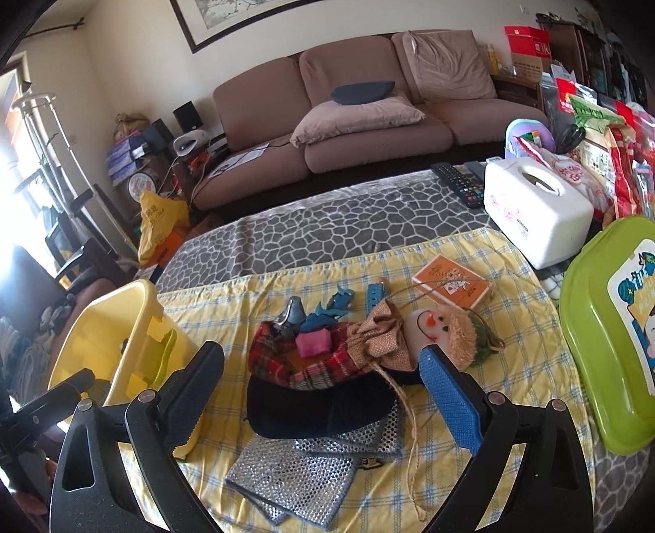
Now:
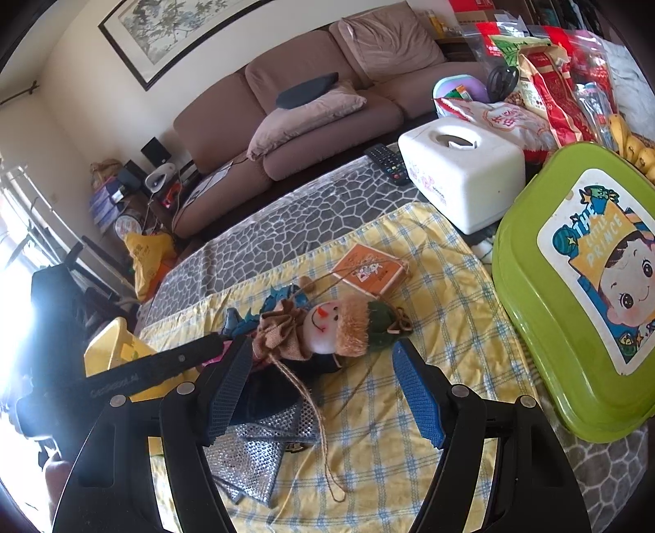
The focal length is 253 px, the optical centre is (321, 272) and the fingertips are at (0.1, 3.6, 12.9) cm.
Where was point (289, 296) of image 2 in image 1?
[386, 298]
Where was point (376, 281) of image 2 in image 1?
[465, 296]
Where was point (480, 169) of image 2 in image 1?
[568, 216]
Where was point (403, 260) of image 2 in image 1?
[489, 281]
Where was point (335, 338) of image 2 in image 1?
[448, 350]
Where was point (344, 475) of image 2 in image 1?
[424, 491]
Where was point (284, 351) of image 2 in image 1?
[390, 360]
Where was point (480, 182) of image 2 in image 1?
[564, 227]
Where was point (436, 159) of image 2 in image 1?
[531, 195]
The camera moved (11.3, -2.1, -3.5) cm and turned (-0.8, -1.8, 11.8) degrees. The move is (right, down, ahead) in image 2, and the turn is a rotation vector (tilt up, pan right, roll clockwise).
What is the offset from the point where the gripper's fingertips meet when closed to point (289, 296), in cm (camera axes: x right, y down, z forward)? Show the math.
Match in image 1: (386, 298)
Lens distortion: small
Corrected for the turn = (386, 298) rotated by (0.8, 1.8, -11.8) degrees = (398, 280)
Disparity in x = 398 − 289 = 109 px
Pixels from centre = 398 − 321 = 77 px
Depth = (focal length × move right − pixels from centre × move ahead) ÷ disparity = (253 × 11.3 − 77 × (-3.5)) ÷ 109 = (2858.9 − (-269.5)) ÷ 109 = 3128.4 ÷ 109 = 28.7 cm
Right of the camera = (x − centre x) × depth ÷ focal length = (289 − 321) × 28.7 ÷ 253 = -3.6 cm
Down from the camera = (y − centre y) × depth ÷ focal length = (296 − 272) × 28.7 ÷ 253 = 2.7 cm
From the fingertips = (right, down, depth) − fingertips = (-3.6, 2.7, 28.7) − (0.1, 3.6, 12.9) = (-3.7, -0.9, 15.8) cm
Between the fingers? no
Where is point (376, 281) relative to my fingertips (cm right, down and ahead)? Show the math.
Match in image 1: (465, 296)
Lens distortion: too large to triangulate
Estimated depth ≈ 28.6 cm
Right of the camera ≈ 6.4 cm
Down from the camera ≈ 1.1 cm
From the fingertips = (right, down, depth) − fingertips = (6.4, 1.1, 28.6) − (0.1, 3.6, 12.9) = (6.3, -2.5, 15.7) cm
Between the fingers? no
